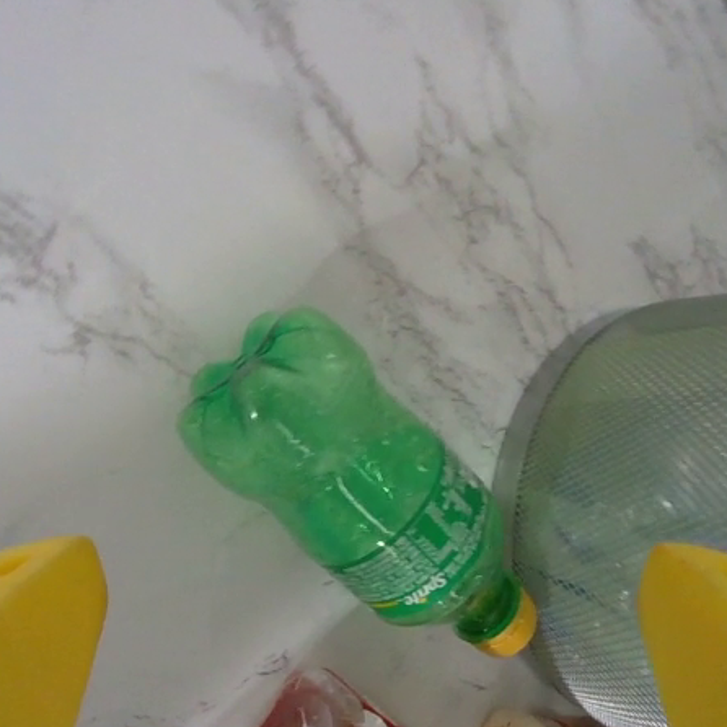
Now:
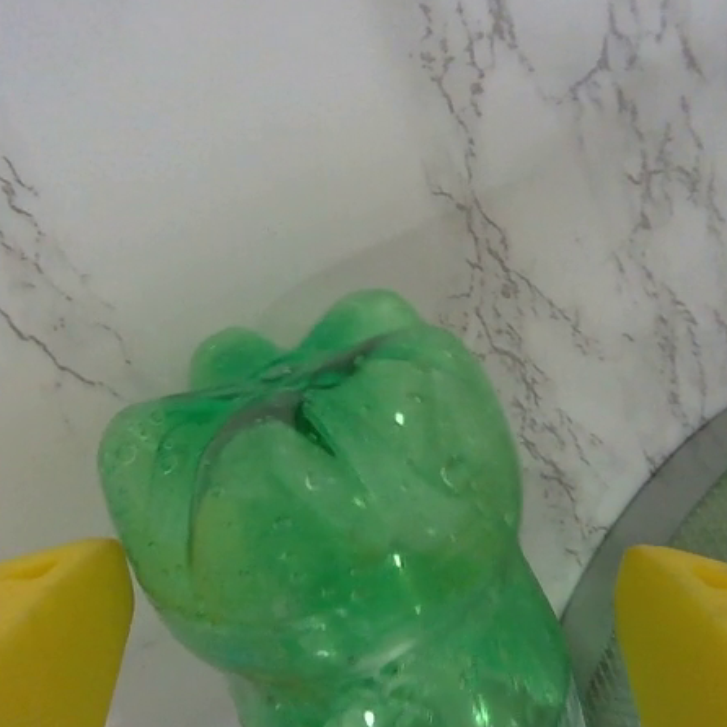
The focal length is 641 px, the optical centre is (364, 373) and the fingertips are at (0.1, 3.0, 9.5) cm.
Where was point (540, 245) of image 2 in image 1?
[413, 265]
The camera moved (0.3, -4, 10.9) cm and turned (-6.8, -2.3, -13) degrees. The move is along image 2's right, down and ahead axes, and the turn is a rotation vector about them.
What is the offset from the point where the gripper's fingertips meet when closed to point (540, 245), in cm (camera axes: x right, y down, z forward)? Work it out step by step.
Match in image 1: (413, 265)
Lens distortion: small
Corrected for the turn = (413, 265) rotated by (6.8, 2.3, 13) degrees = (473, 202)
Disparity in x = 473 - 540 = -67 px
Pixels from centre = 473 - 364 = 109 px
Depth = (focal length · move right - pixels from centre · move ahead) / disparity = (641 · 0.3 - 109 · 10.9) / (-67) = (192.3 - 1188.1) / (-67) = -995.8 / (-67) = 14.9 cm
Right of the camera = (x - centre x) · depth / focal length = (540 - 364) · 14.9 / 641 = 4.1 cm
Down from the camera = (y - centre y) · depth / focal length = (245 - 373) · 14.9 / 641 = -3.0 cm
From the fingertips = (right, down, depth) - fingertips = (4.1, -3.0, 14.9) - (0.1, 3.0, 9.5) = (4.0, -6.0, 5.4) cm
Would closing now pinch that exact spot? no
